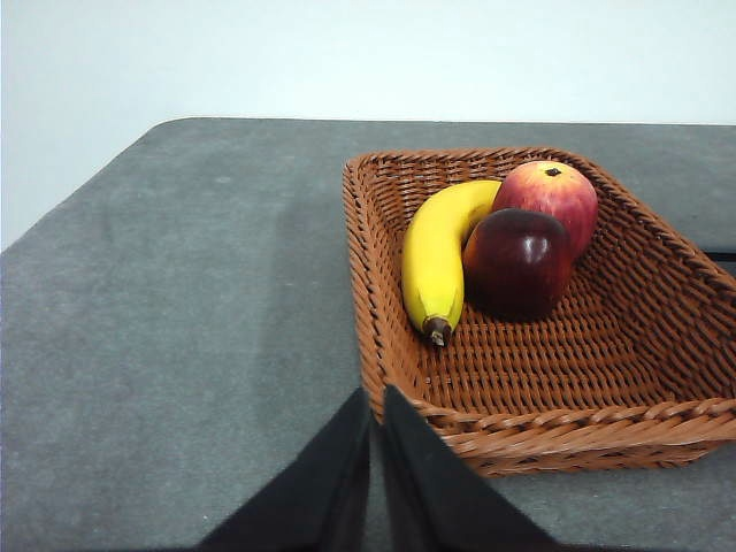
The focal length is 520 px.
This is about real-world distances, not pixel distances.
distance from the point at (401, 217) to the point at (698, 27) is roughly 0.53 m
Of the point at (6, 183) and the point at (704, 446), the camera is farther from the point at (6, 183).
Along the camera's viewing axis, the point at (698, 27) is 0.67 m out.
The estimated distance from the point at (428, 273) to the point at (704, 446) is 0.16 m.
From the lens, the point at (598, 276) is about 0.36 m away.
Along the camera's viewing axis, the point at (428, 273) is 0.31 m out.
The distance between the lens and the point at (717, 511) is 0.23 m.
